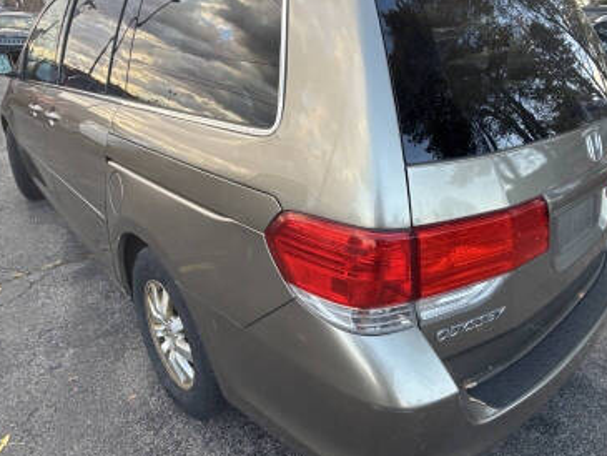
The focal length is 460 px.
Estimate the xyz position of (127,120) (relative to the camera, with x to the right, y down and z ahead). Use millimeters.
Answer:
(-730, -456, 1933)

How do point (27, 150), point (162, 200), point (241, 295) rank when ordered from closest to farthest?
point (241, 295)
point (162, 200)
point (27, 150)

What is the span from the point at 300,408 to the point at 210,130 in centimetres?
89

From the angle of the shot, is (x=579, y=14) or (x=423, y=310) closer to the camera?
(x=423, y=310)

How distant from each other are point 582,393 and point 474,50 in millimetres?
1793

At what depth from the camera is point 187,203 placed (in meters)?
1.56

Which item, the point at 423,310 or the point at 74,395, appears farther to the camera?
the point at 74,395

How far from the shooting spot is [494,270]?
1241mm

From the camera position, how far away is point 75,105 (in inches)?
97.6

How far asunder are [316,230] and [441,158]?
36 cm

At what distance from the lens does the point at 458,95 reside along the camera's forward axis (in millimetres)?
1215

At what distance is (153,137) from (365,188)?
100cm

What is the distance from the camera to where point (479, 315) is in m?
1.28

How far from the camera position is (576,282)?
67.4 inches

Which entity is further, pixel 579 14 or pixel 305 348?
pixel 579 14

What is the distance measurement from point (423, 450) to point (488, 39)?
3.99 ft

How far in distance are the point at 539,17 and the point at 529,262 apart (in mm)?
959

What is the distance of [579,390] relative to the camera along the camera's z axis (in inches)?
86.3

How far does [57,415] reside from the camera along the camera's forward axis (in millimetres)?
2204

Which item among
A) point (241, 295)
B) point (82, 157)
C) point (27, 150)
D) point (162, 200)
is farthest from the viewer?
point (27, 150)

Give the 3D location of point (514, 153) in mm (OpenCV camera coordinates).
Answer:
(602, -214, 1247)

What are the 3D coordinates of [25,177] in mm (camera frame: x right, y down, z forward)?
(-2532, -486, 4349)

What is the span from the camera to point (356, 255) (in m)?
1.10
